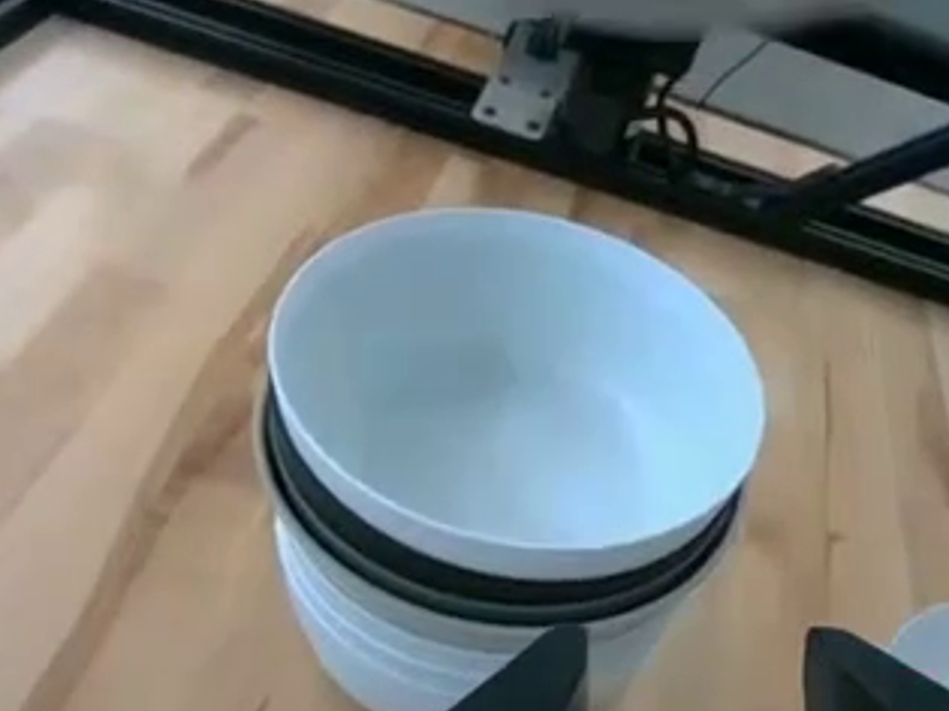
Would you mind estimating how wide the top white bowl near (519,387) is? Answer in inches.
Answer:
6 inches
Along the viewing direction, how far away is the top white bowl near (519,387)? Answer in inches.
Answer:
15 inches
